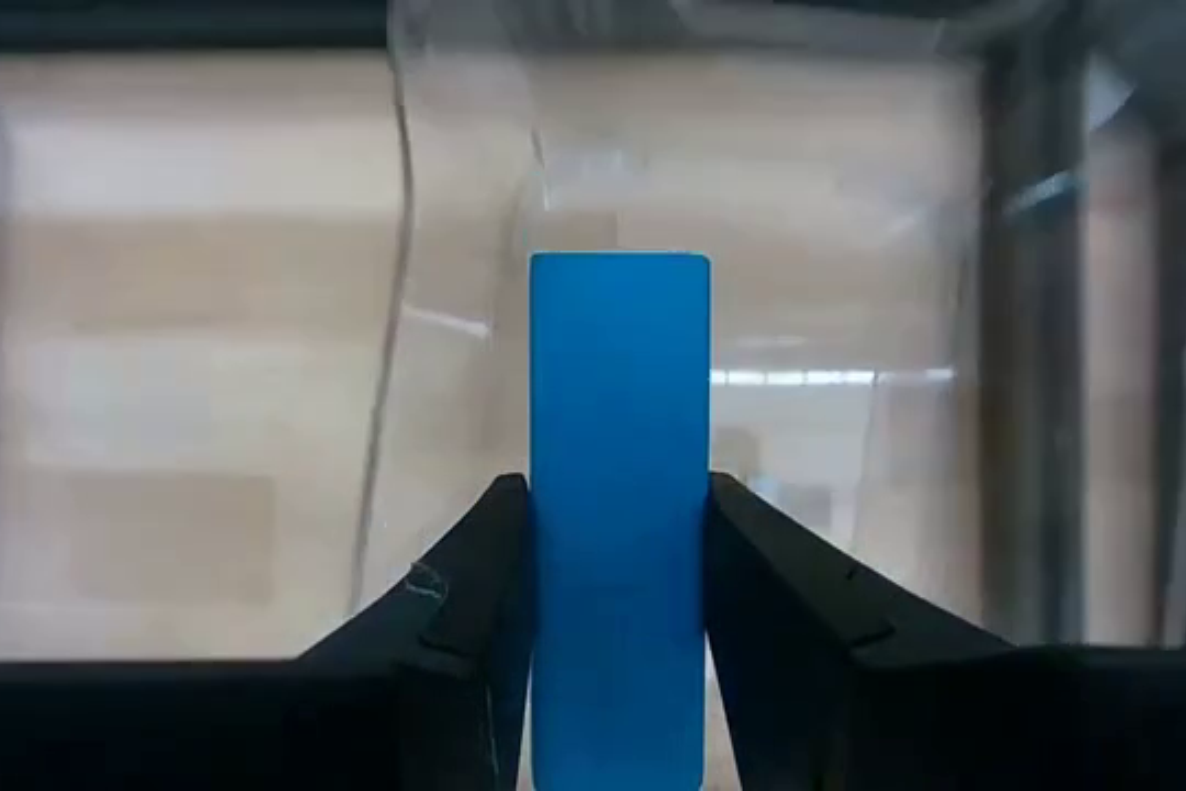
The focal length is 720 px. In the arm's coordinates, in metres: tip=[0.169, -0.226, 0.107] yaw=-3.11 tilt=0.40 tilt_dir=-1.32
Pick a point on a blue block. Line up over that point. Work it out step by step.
Blue block: at (618, 304)
Going straight down, the gripper lands at: (627, 510)
Gap right in the picture ≈ -0.001 m
Gap up in the picture ≈ 0.028 m
Picture right, in the arm's axes = (cos(yaw), sin(yaw)) = (cos(-3.11), sin(-3.11)) = (-1.000, -0.032)
Picture up, in the arm's axes = (-sin(yaw), cos(yaw)) = (0.032, -1.000)
Move = gap right × picture right + gap up × picture up = -0.001 × (-1.000, -0.032) + 0.028 × (0.032, -1.000) = (0.002, -0.028) m
New position = tip + move = (0.169, -0.226) + (0.002, -0.028) = (0.171, -0.254) m
Distance to move = √(0.002² + (-0.028)²) = 0.028 m
Lined up before moving (within 0.02 m)? 0.028 ≥ 0.02, so no
